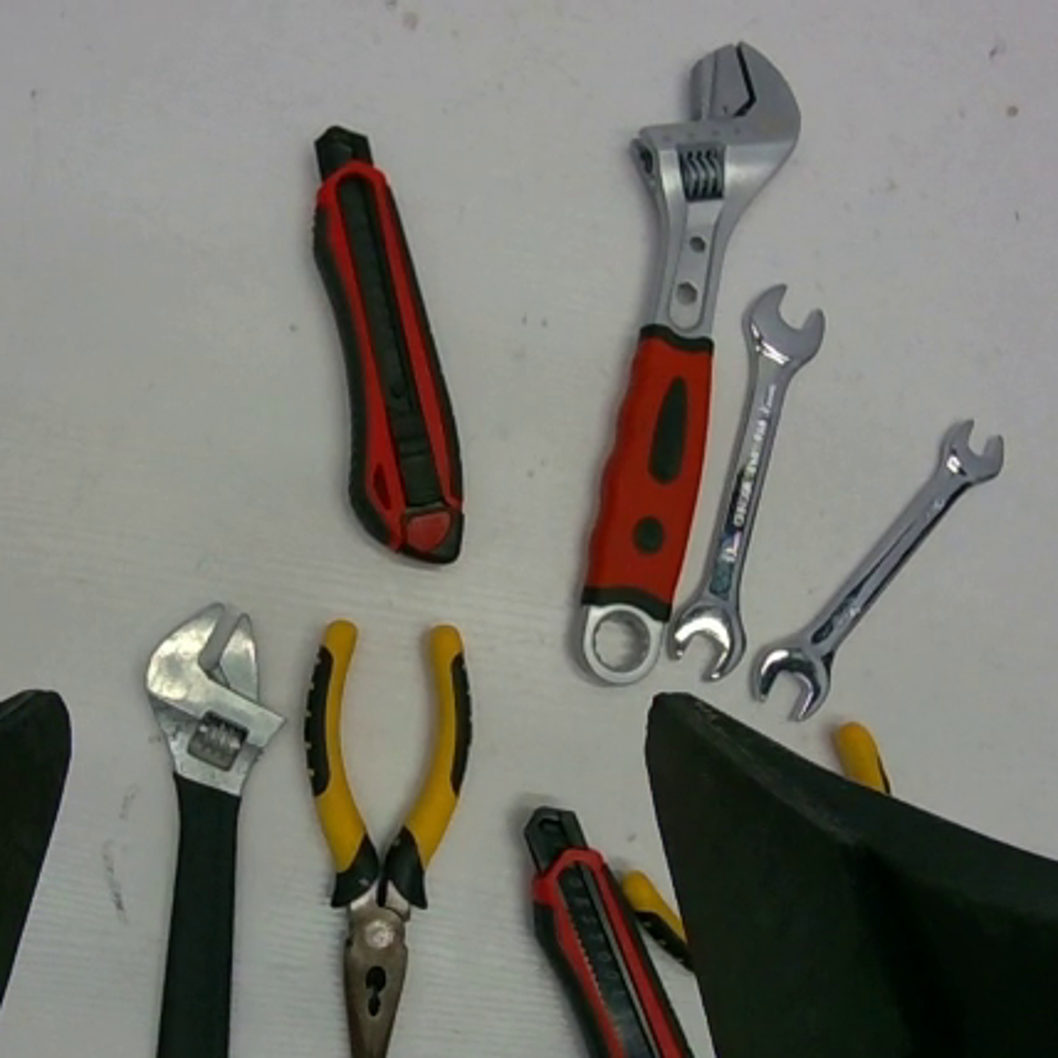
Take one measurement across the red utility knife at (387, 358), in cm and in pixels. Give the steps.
Physical size ≈ 15.5 cm
Edges: (356, 134), (415, 557)
Size in pixels = √((415 − 356)² + (557 − 134)²) = 427 px
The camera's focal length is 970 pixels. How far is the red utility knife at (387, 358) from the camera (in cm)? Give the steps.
Depth = focal length × physical size ÷ size in pixels = 970 × 15.5 ÷ 427 = 35.2 cm
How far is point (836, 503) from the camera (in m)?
0.38
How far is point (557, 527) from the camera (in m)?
0.36
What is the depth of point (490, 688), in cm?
34.7
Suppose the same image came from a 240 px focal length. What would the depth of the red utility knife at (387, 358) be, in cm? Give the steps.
Depth = focal length × physical size ÷ size in pixels = 240 × 15.5 ÷ 427 = 8.7 cm
